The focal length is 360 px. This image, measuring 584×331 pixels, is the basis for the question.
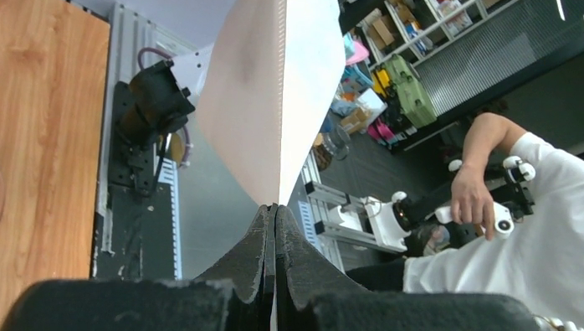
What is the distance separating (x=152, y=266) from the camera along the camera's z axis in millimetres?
503

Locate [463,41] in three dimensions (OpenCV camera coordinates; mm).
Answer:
(2018, -1456, 4324)

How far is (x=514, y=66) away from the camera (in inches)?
156.22

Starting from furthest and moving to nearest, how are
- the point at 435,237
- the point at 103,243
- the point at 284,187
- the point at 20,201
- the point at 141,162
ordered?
1. the point at 435,237
2. the point at 141,162
3. the point at 103,243
4. the point at 20,201
5. the point at 284,187

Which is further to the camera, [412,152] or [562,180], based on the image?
[412,152]

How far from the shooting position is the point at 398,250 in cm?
108.2

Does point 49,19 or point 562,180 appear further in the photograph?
point 562,180

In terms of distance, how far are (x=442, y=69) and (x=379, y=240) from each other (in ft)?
12.955

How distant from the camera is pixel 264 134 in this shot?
5.77 inches

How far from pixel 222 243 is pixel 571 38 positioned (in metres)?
4.492

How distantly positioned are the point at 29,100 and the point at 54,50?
114 millimetres

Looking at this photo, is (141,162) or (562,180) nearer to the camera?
(141,162)

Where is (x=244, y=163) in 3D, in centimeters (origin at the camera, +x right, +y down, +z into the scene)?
(-2.0, -0.1, 15.4)

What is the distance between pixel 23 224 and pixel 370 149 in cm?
385.4

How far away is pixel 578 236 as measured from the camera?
3.101 feet

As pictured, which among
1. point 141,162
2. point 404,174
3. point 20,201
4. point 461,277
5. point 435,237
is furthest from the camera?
point 404,174

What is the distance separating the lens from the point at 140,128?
54.4cm

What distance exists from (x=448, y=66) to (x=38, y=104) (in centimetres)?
459.7

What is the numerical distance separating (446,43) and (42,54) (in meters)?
4.625

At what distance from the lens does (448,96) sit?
429.8 cm

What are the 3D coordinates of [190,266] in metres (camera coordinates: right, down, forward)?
(-0.158, 0.157, 0.552)

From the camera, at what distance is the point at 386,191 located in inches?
151.42

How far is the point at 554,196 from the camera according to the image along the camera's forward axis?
40.84 inches
